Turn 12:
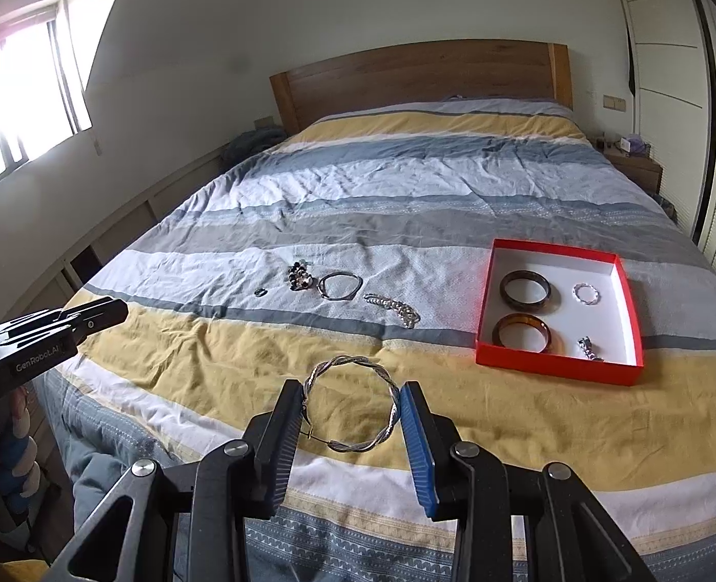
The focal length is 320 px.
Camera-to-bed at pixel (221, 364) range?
40.3 centimeters
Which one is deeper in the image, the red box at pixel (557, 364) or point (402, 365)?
Point (402, 365)
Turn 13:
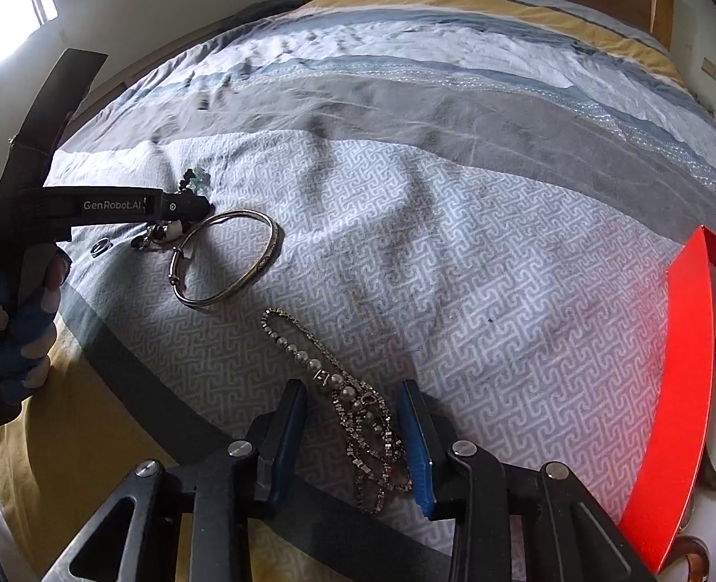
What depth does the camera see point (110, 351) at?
13.3 centimeters
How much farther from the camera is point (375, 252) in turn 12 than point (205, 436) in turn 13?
44.0 centimeters
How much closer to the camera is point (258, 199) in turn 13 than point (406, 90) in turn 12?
140.2 centimeters
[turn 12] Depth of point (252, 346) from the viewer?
41.6 centimeters
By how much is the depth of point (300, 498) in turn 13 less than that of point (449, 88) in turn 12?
140.0 centimeters
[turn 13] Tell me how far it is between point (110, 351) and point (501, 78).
42.4 centimeters
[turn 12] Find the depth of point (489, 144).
103.3 centimeters
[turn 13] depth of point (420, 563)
7.2 centimeters
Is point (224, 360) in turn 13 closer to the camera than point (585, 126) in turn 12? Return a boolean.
True
